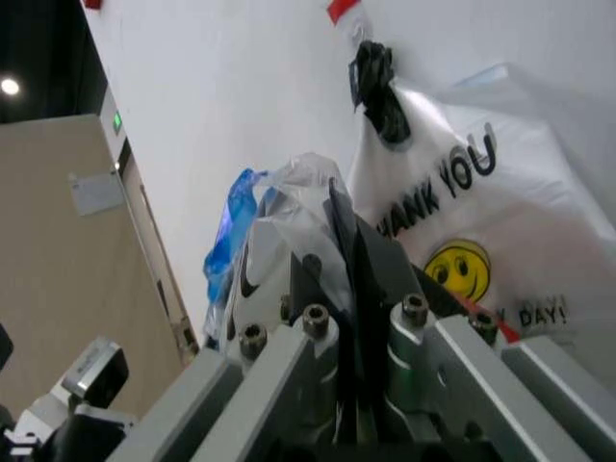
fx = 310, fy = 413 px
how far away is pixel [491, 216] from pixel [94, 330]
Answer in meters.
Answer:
2.14
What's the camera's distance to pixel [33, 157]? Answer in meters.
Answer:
1.91
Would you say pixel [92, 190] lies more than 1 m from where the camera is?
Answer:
yes
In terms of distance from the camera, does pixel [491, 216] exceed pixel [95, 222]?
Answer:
no
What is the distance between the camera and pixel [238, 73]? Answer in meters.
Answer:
0.62
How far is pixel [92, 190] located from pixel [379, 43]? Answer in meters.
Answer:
2.25
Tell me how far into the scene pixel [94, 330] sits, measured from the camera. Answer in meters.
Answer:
1.85
